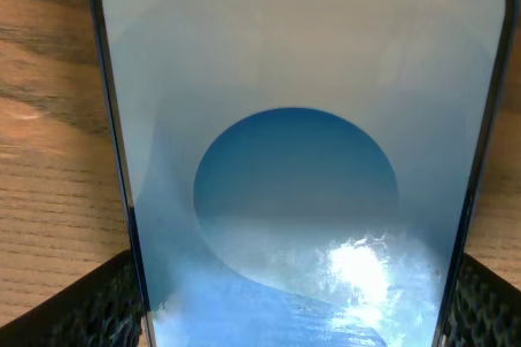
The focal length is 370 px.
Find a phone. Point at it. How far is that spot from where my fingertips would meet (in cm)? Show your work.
Where the fingertips would meet: pixel (295, 272), depth: about 9.5 cm
Phone: pixel (302, 61), depth: about 6.7 cm
Ahead = object depth - fingertip depth = 6.7 - 9.5 = -2.8 cm
Right of the fingertips: about 0.1 cm
Down from the fingertips: about -4.8 cm
Total distance = sqrt(ahead^2 + right^2 + down^2) = sqrt((-2.8)^2 + 0.1^2 + (-4.8)^2) = 5.6 cm
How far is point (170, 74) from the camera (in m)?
0.07
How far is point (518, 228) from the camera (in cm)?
9.2
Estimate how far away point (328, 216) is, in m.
0.08
